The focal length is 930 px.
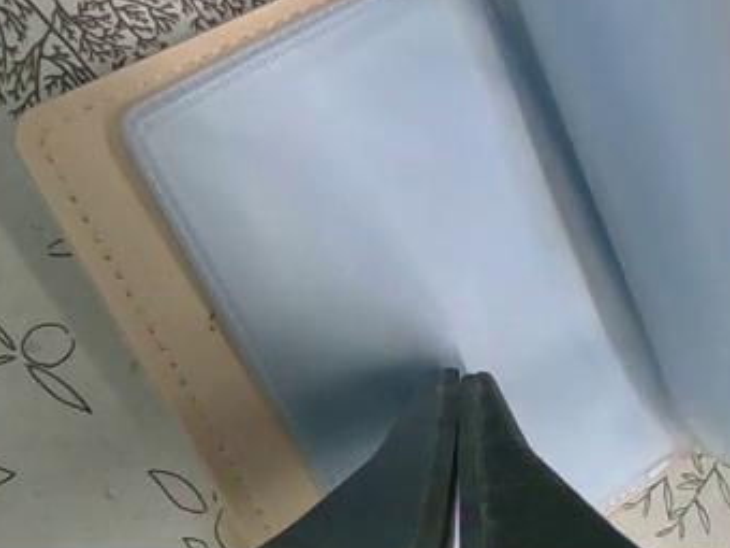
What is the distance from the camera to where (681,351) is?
0.150 m

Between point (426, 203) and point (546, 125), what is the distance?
0.082ft

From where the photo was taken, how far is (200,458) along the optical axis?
146 millimetres

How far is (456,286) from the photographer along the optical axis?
148mm

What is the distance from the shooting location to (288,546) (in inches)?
3.17

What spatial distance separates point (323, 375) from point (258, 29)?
0.176ft

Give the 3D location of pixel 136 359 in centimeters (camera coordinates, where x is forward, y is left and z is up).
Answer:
(14.3, 3.4, -1.3)

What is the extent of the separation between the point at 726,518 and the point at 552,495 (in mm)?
100

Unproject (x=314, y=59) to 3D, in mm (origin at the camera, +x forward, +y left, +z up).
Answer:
(139, 7, 32)

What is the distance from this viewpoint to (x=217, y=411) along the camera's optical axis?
0.142 m

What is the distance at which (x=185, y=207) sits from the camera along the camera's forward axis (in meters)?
0.136

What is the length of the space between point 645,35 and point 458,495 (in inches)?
2.97

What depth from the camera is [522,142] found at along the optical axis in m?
0.150

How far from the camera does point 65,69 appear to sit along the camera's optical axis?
139 millimetres

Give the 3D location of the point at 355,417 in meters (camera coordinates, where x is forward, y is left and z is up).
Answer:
(0.146, 0.001, -0.023)

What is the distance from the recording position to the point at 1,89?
137mm

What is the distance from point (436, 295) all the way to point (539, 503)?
6.2 centimetres

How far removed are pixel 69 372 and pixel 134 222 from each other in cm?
2.5
